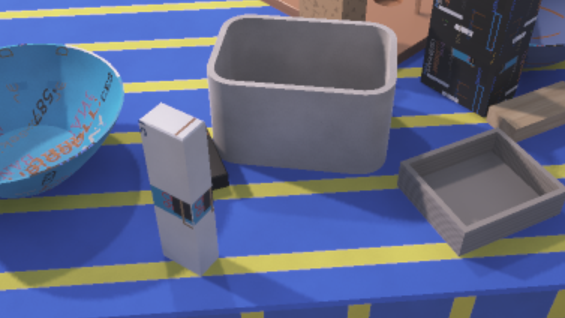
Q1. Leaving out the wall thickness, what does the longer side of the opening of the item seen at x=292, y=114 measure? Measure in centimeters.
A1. 10.2

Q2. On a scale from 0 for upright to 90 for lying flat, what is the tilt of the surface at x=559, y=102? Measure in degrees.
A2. 89

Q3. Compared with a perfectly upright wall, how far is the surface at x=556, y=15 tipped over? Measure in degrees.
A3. 37

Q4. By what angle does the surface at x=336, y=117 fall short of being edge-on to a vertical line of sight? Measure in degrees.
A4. 0

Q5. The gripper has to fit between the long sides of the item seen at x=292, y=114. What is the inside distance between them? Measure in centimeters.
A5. 6.9

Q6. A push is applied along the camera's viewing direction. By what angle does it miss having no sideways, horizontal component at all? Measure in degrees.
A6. 47

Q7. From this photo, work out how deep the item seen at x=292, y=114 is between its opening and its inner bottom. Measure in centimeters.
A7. 5.7

